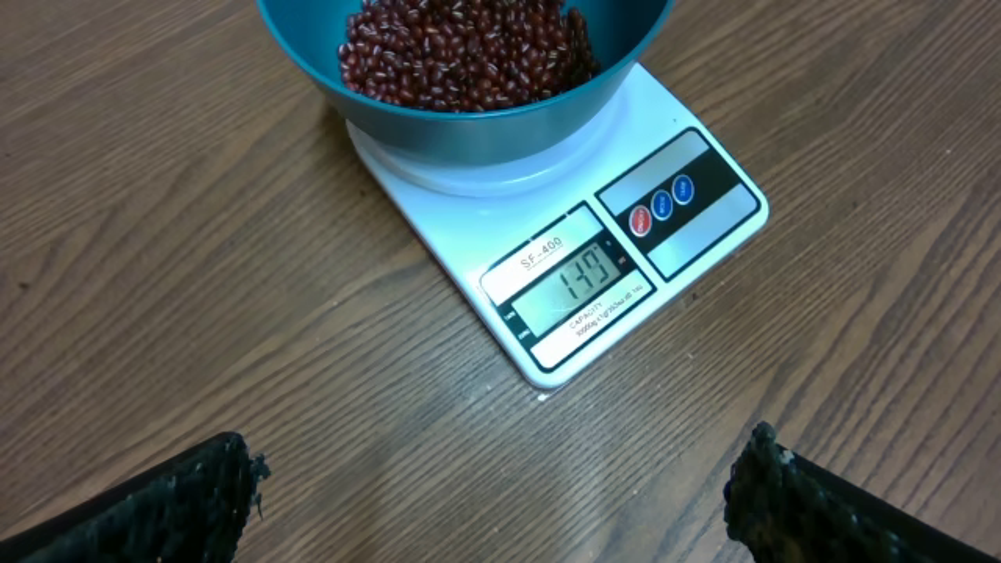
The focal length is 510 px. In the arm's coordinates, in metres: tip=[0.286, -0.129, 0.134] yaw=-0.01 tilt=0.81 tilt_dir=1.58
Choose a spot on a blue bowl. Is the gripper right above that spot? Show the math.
Blue bowl: pixel (491, 138)
Where the gripper would land: (504, 468)
Gap right in the picture ≈ -0.005 m
Gap up in the picture ≈ 0.114 m
Picture right, in the arm's axes = (cos(yaw), sin(yaw)) = (cos(-0.01), sin(-0.01)) = (1.000, -0.010)
Picture up, in the arm's axes = (-sin(yaw), cos(yaw)) = (0.010, 1.000)
Move = gap right × picture right + gap up × picture up = -0.005 × (1.000, -0.010) + 0.114 × (0.010, 1.000) = (-0.004, 0.114) m
Target = tip + move = (0.286, -0.129) + (-0.004, 0.114) = (0.282, -0.015) m
Distance to move = √((-0.004)² + 0.114²) = 0.114 m
Lined up (within 0.02 m)? 0.114 ≥ 0.02, so no
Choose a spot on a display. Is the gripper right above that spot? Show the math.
Display: pixel (574, 282)
Where the gripper would land: (504, 468)
Gap right in the picture ≈ 0.031 m
Gap up in the picture ≈ 0.082 m
Picture right, in the arm's axes = (cos(yaw), sin(yaw)) = (cos(-0.01), sin(-0.01)) = (1.000, -0.010)
Picture up, in the arm's axes = (-sin(yaw), cos(yaw)) = (0.010, 1.000)
Move = gap right × picture right + gap up × picture up = 0.031 × (1.000, -0.010) + 0.082 × (0.010, 1.000) = (0.032, 0.082) m
Target = tip + move = (0.286, -0.129) + (0.032, 0.082) = (0.318, -0.047) m
Distance to move = √(0.032² + 0.082²) = 0.088 m
Lined up (within 0.02 m)? 0.088 ≥ 0.02, so no
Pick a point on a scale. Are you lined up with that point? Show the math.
Scale: pixel (610, 216)
Where the gripper would land: (504, 468)
Gap right in the picture ≈ 0.050 m
Gap up in the picture ≈ 0.116 m
Picture right, in the arm's axes = (cos(yaw), sin(yaw)) = (cos(-0.01), sin(-0.01)) = (1.000, -0.010)
Picture up, in the arm's axes = (-sin(yaw), cos(yaw)) = (0.010, 1.000)
Move = gap right × picture right + gap up × picture up = 0.050 × (1.000, -0.010) + 0.116 × (0.010, 1.000) = (0.051, 0.116) m
Target = tip + move = (0.286, -0.129) + (0.051, 0.116) = (0.337, -0.013) m
Distance to move = √(0.051² + 0.116²) = 0.127 m
Lined up (within 0.02 m)? 0.127 ≥ 0.02, so no
